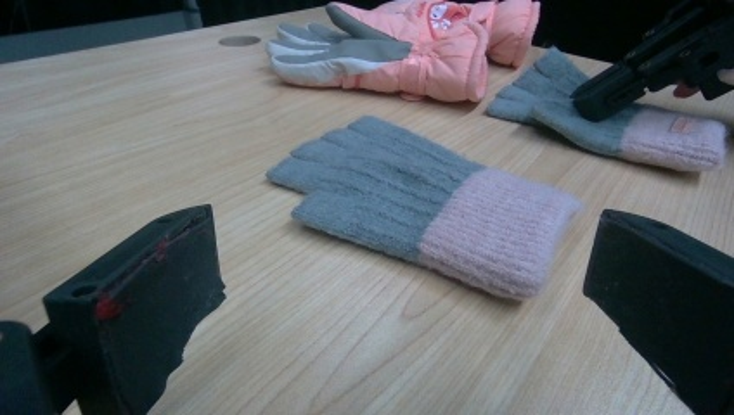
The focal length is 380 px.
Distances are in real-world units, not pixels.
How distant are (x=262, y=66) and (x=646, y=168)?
344 mm

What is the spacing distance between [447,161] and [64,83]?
0.35 m

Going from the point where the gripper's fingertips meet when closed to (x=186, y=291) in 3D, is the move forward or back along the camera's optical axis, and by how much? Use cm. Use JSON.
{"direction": "back", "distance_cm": 3.7}

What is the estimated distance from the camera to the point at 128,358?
0.06m

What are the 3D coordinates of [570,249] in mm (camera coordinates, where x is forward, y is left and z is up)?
(184, -100, -21)

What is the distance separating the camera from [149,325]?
6.6 centimetres

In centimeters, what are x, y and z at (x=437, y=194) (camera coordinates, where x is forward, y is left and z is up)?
(19.6, -3.6, 0.7)

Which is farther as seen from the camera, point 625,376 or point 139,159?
point 139,159

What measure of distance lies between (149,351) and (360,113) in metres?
0.26

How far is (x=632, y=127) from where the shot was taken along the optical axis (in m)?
0.26

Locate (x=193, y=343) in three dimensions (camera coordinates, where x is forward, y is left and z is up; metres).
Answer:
(0.139, 0.065, -0.050)

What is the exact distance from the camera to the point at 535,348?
14.1 cm

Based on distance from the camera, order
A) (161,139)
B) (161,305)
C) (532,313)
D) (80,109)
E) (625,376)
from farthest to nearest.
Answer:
(80,109)
(161,139)
(532,313)
(625,376)
(161,305)

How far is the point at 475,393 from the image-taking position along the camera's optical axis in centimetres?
12.8

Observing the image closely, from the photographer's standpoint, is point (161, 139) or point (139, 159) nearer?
point (139, 159)

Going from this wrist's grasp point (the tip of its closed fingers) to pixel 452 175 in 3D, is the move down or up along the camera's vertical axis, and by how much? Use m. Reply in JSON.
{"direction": "up", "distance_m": 0.025}

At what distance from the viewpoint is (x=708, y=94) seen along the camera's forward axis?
0.25 metres

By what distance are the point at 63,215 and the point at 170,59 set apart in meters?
0.26

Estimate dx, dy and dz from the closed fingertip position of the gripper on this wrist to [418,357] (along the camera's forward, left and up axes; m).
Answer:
(0.024, -0.009, -0.047)

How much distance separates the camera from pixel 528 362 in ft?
0.45

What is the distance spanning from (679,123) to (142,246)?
1.073ft

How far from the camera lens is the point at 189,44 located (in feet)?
1.45

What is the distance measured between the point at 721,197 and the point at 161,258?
29.2cm

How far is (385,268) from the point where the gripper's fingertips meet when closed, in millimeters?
61

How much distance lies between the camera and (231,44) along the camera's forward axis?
0.45 metres

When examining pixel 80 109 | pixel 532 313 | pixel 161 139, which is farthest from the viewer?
pixel 80 109

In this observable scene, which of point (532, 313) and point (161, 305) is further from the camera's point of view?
point (532, 313)
